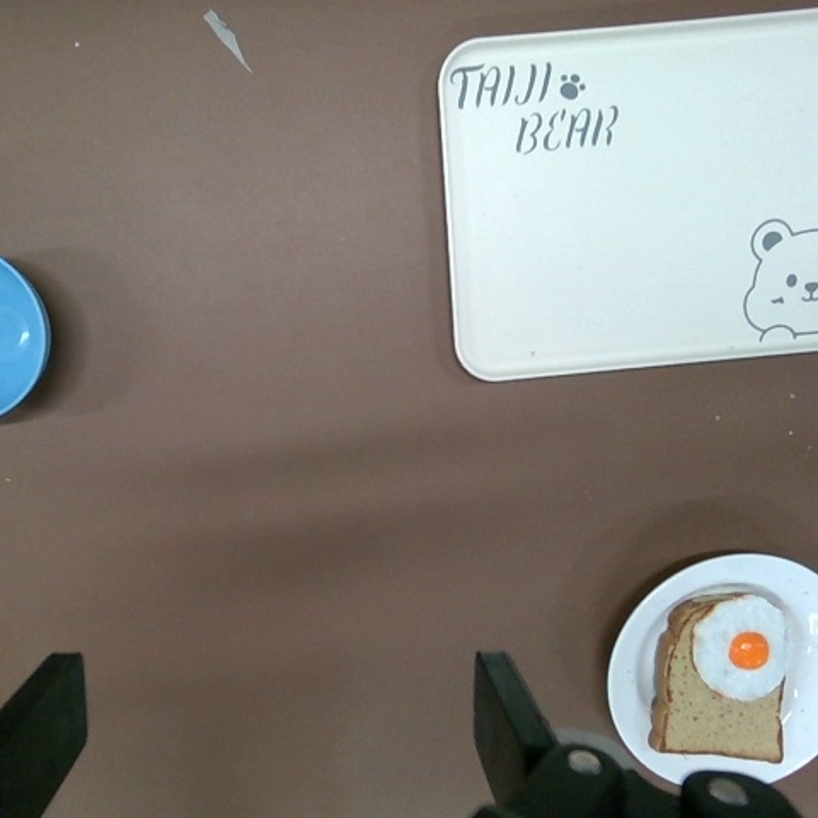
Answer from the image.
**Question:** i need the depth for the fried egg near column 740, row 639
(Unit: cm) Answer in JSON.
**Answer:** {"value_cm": 56.3}

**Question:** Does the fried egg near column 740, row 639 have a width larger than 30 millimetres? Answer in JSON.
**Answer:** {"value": true}

